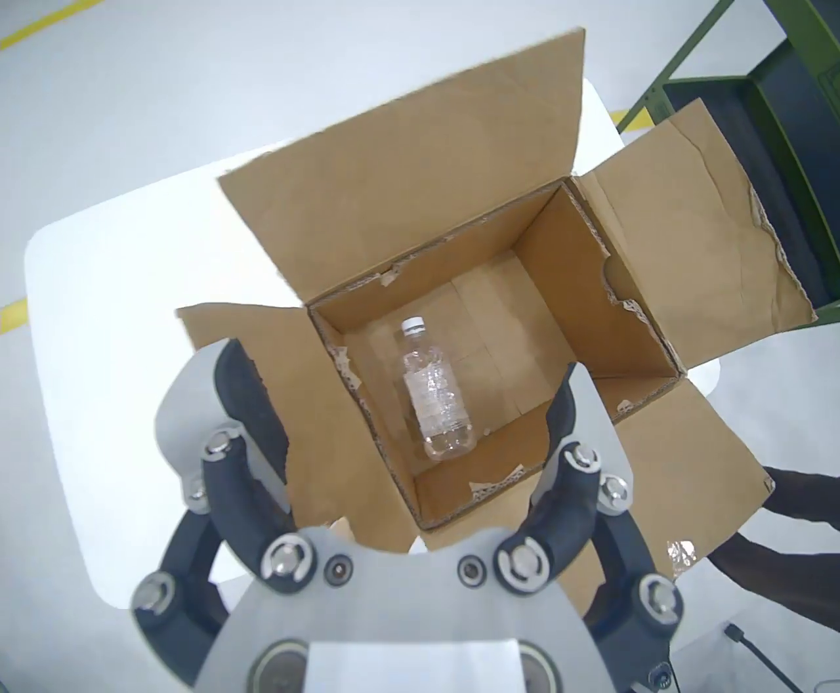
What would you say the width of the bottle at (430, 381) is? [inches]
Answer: about 2.4 inches
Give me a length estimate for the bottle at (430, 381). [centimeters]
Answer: about 18.8 centimeters
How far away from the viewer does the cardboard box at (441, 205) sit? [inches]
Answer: about 10.9 inches
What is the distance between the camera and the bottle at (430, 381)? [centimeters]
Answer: about 39.4 centimeters
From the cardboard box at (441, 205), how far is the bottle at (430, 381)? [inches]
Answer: about 8.1 inches
